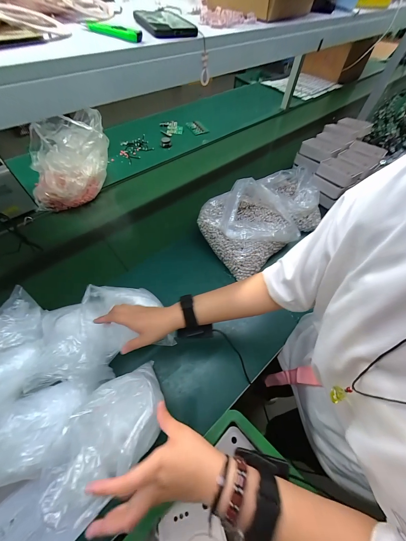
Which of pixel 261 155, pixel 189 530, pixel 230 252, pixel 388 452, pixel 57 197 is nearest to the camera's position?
pixel 388 452

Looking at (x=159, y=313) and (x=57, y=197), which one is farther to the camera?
(x=57, y=197)

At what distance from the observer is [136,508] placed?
9.02 inches

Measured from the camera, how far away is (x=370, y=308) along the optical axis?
0.208 metres

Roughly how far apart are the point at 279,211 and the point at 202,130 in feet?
2.317

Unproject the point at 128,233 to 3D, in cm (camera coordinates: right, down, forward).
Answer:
(-27.3, -13.5, 77.9)

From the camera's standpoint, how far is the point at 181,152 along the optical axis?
98.5 cm

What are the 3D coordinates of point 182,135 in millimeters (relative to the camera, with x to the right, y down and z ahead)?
(-101, -663, 1040)

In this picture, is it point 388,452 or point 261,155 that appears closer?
point 388,452

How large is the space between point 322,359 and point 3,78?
530mm

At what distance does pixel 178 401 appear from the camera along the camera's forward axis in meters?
0.460

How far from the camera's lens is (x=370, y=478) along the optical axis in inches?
7.83

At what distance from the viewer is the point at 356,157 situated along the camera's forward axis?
2.587 ft

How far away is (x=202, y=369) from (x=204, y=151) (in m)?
0.972

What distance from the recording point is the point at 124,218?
2.439 feet

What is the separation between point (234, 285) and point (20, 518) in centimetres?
53.4

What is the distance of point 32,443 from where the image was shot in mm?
326

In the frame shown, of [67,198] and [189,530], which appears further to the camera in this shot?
[67,198]

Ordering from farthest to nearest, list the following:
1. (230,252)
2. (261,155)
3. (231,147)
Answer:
1. (231,147)
2. (261,155)
3. (230,252)

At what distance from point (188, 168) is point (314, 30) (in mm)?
620

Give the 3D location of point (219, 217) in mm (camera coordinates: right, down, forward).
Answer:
(48, -152, 609)

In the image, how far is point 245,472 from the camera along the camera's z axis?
235 mm

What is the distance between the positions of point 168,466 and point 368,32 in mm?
1180
